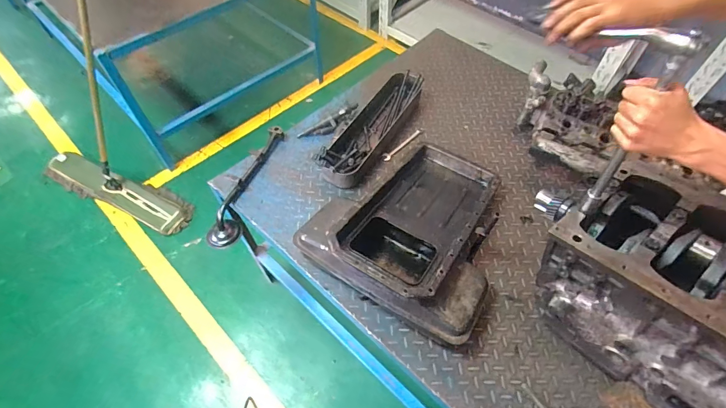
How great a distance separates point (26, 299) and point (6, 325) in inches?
3.96

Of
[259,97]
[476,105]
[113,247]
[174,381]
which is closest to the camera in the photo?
[476,105]

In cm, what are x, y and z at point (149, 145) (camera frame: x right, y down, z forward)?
(-94.5, -25.8, 167.2)

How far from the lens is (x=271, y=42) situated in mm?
1841

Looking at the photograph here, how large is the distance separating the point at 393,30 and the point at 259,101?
85.7 centimetres

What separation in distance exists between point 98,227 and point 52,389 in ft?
2.099

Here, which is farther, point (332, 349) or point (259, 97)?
point (259, 97)

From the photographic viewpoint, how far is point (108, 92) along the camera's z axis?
1.422 metres

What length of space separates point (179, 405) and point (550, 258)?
4.169 feet

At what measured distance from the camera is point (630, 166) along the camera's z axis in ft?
2.250

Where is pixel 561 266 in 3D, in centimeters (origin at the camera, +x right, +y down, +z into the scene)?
(34.3, 10.8, 65.2)

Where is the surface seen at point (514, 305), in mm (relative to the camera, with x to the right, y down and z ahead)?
(349, 233, 867)

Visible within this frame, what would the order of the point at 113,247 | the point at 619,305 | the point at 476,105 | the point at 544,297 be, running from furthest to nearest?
the point at 113,247, the point at 476,105, the point at 544,297, the point at 619,305

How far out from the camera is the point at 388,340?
0.816 metres

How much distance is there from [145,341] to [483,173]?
53.13 inches

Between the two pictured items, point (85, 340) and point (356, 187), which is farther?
point (85, 340)

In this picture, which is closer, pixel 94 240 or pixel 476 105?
pixel 476 105

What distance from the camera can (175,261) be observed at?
1560 mm

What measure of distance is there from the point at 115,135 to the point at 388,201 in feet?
4.133

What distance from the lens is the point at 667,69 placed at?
1.552 ft

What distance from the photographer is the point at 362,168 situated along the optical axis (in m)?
1.041

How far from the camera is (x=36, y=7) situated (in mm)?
1850

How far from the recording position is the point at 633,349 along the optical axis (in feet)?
2.093
